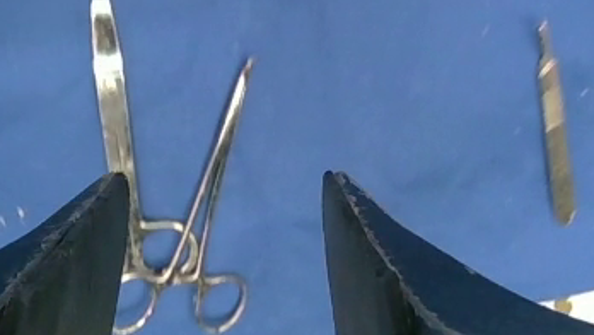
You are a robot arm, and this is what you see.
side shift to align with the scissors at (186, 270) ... Left: 1.0 in
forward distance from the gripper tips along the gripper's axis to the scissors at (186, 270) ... 1.9 in
